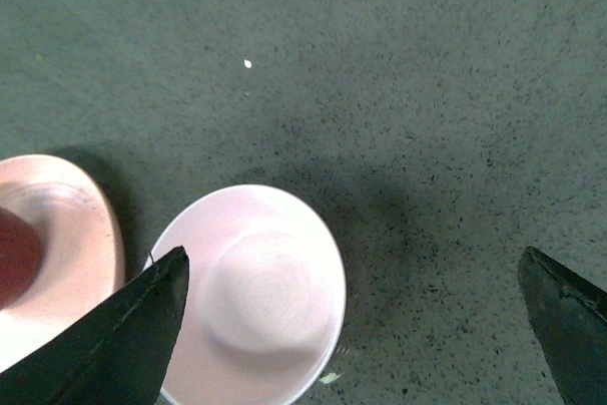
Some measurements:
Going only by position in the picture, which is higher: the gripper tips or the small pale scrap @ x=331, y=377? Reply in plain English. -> In the picture, the gripper tips appear higher than the small pale scrap @ x=331, y=377.
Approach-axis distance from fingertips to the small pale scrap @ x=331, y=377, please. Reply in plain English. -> Something like 5.7 cm.
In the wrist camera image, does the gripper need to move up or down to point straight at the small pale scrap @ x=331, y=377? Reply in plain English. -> Move down in the image.
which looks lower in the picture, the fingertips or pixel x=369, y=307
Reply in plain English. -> Pixel x=369, y=307 is lower in the picture.
